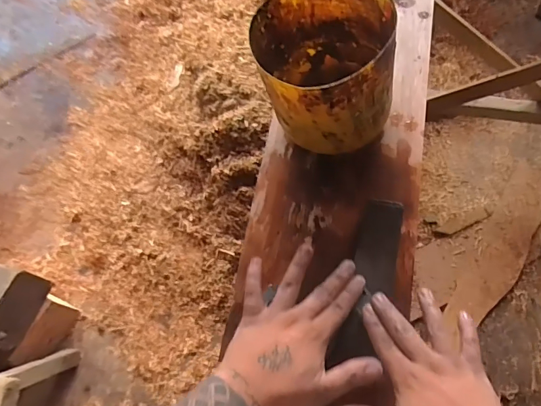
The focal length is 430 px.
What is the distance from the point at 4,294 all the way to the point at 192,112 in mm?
777

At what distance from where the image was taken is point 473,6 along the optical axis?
6.161 ft

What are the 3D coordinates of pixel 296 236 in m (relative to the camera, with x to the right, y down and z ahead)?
(0.037, 0.044, 0.572)

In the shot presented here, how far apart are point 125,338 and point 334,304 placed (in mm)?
1195

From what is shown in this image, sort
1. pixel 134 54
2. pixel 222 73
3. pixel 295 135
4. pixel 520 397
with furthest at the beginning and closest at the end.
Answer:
pixel 134 54, pixel 222 73, pixel 520 397, pixel 295 135

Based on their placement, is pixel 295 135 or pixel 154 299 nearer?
pixel 295 135

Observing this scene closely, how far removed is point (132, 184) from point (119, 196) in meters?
0.07

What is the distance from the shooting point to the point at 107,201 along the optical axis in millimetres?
1683

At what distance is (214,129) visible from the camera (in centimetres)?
146.7

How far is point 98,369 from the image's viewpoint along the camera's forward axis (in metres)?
1.48

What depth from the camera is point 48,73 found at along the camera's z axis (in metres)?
2.05

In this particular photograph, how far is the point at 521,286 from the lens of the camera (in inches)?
52.67

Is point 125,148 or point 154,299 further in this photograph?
point 125,148

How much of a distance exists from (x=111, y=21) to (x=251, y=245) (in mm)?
1910

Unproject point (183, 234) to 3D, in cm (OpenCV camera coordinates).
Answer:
(-28.3, 10.9, 154.6)

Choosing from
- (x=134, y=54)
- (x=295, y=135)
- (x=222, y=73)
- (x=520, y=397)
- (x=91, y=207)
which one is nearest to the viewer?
(x=295, y=135)

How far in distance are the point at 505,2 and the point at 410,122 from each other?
5.836 ft

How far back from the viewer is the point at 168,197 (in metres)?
1.60

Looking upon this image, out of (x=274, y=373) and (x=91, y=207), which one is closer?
(x=274, y=373)

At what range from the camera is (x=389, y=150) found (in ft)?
1.93

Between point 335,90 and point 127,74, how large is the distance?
1695 millimetres

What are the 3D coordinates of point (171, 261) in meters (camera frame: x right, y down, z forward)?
(-0.320, 0.199, 1.535)

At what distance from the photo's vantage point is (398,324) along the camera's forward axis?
0.44 metres
